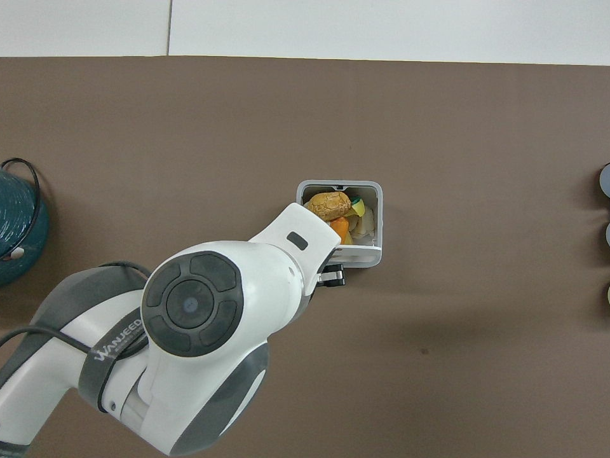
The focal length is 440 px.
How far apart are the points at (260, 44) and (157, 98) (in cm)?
24.6
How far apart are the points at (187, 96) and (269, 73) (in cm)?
17.9
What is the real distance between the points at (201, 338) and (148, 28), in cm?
89.1
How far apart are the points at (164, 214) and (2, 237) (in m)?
0.261
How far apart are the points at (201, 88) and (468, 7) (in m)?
0.610
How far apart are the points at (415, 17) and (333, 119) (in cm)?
29.5
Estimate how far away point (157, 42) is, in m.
0.933
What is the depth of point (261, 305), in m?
0.315
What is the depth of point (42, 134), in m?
0.899
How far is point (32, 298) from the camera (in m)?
0.853
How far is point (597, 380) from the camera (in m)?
0.850
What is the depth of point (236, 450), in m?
0.821
